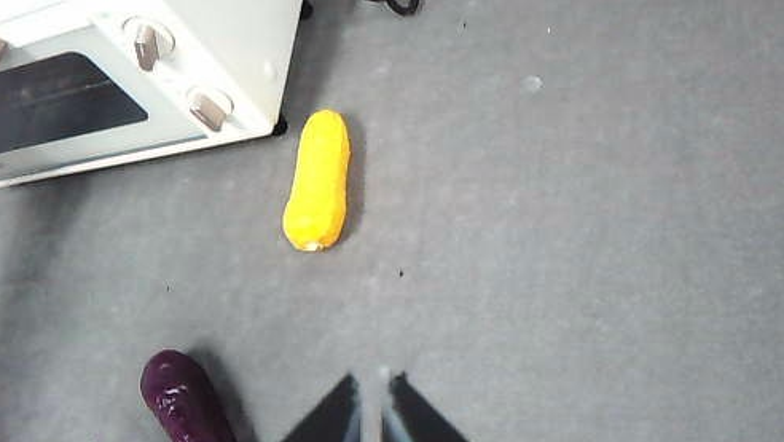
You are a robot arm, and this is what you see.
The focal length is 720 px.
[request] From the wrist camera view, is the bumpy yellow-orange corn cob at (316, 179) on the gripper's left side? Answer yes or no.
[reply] yes
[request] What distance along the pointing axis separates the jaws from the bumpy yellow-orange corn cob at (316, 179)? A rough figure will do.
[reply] 42 centimeters
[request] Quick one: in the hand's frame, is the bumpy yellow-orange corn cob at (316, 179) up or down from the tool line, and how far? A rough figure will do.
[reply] 8 centimeters down
